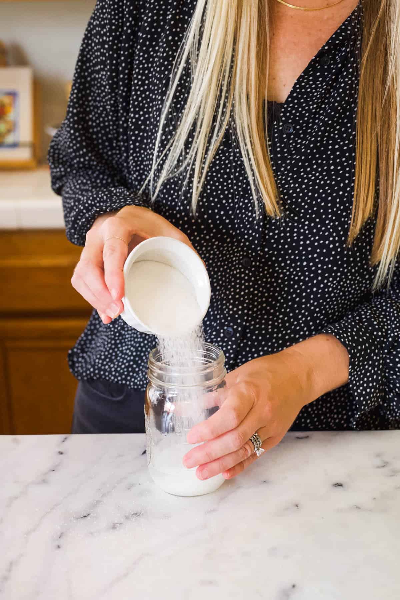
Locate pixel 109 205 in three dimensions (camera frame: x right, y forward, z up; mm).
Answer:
(-130, 855, 135)

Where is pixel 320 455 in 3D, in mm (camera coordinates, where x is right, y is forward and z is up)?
(138, 687, -179)

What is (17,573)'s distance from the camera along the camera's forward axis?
0.51 m

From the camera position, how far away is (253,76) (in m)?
0.83

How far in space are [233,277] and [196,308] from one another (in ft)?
0.63

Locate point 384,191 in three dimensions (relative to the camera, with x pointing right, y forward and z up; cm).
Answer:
(27, 86, 16)

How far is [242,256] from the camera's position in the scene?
0.87m

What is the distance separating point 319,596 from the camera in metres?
0.48

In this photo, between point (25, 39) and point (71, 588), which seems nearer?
point (71, 588)

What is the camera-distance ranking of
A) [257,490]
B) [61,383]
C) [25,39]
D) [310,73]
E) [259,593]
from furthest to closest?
[25,39]
[61,383]
[310,73]
[257,490]
[259,593]

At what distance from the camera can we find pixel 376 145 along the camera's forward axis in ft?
2.80

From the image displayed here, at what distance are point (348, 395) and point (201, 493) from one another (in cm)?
38

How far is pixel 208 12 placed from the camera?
0.81m

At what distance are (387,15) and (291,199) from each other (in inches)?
11.1

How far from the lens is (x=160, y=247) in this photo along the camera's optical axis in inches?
26.2

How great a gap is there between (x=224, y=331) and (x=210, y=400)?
0.21 metres

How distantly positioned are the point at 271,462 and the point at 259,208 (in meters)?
0.36

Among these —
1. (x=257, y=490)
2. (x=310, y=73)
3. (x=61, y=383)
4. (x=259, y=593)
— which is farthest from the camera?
(x=61, y=383)

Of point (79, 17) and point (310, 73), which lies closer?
point (310, 73)

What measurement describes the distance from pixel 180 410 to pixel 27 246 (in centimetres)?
104

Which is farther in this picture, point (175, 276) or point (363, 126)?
point (363, 126)

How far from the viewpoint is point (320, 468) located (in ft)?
2.17

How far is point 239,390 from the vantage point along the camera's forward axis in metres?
0.63
